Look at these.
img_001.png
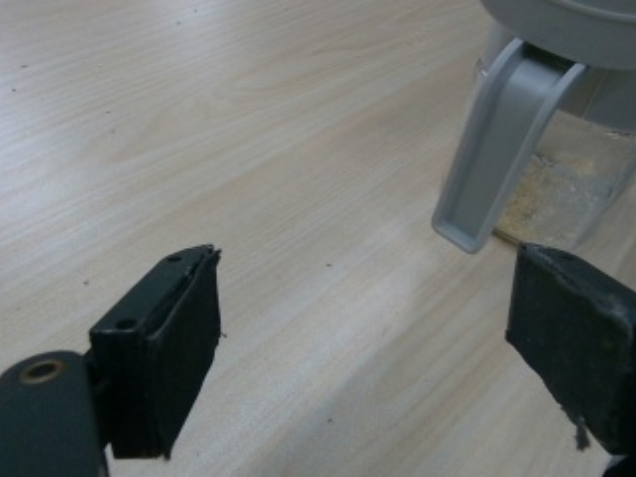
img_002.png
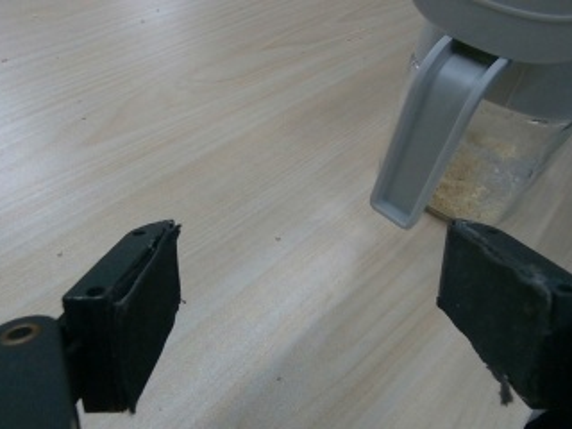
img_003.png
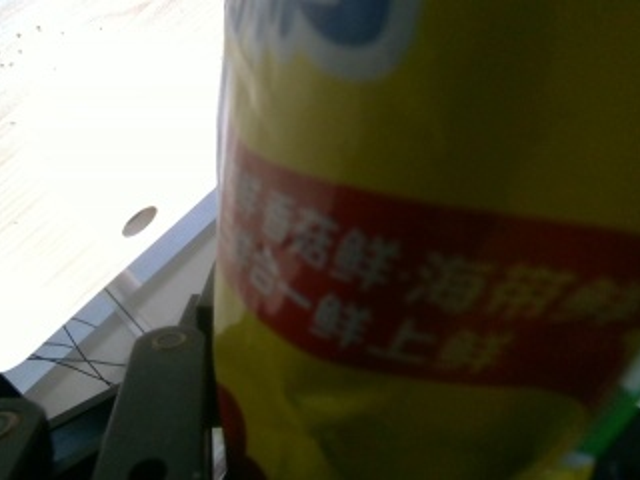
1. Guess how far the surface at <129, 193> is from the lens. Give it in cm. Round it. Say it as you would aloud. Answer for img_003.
Forty-one centimetres
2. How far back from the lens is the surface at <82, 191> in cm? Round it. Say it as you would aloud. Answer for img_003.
Thirty-five centimetres
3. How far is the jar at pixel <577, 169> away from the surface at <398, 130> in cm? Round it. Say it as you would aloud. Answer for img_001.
Twelve centimetres
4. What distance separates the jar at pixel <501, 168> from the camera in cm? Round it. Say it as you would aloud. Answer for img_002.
Seventeen centimetres
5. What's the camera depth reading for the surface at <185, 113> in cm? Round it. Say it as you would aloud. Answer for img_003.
Forty centimetres
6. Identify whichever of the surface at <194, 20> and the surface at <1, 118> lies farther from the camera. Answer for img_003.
The surface at <194, 20>
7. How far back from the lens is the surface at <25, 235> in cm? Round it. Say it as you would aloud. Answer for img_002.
Eighteen centimetres
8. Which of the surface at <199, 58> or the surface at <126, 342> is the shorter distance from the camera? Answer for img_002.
The surface at <126, 342>
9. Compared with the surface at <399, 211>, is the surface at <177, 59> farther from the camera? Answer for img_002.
Yes
